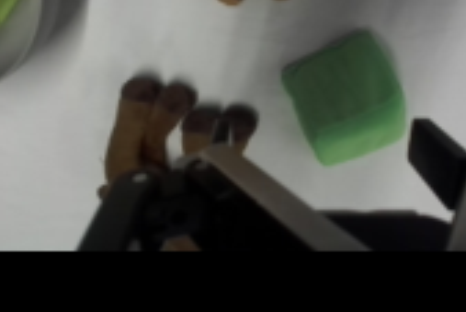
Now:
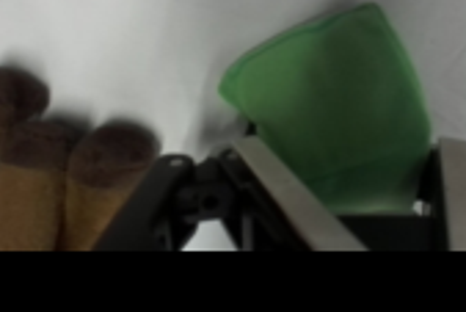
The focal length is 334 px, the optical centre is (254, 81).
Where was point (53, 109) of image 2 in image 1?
[200, 102]
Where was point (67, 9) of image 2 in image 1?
[205, 50]
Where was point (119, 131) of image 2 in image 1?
[237, 112]
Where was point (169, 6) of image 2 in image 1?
[259, 44]
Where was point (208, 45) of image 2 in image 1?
[280, 63]
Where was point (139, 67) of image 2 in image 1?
[244, 77]
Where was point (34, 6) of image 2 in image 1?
[188, 51]
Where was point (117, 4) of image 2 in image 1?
[231, 45]
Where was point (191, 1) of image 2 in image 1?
[270, 40]
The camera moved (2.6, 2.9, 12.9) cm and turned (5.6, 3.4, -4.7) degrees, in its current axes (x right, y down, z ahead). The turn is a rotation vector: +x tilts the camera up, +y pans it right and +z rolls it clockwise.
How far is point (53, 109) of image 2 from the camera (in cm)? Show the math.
Same point in image 1: (200, 102)
Lens distortion: small
With the camera's turn undone = (200, 102) rotated by (-5.6, -3.4, 4.7) degrees = (176, 130)
Disparity in x = 176 − 53 = 123 px
Pixels from centre = 176 − 254 = -78 px
Depth = (focal length × move right − pixels from centre × move ahead) / disparity = (334 × 2.6 − (-78) × 12.9) / 123 = (868.4 − (-1006.2)) / 123 = 1874.6 / 123 = 15.2 cm
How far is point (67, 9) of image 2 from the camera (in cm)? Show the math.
Same point in image 1: (205, 50)
Lens distortion: small
With the camera's turn undone = (205, 50) rotated by (-5.6, -3.4, 4.7) degrees = (186, 78)
Disparity in x = 186 − 67 = 119 px
Pixels from centre = 186 − 254 = -68 px
Depth = (focal length × move right − pixels from centre × move ahead) / disparity = (334 × 2.6 − (-68) × 12.9) / 119 = (868.4 − (-877.2)) / 119 = 1745.6 / 119 = 14.7 cm
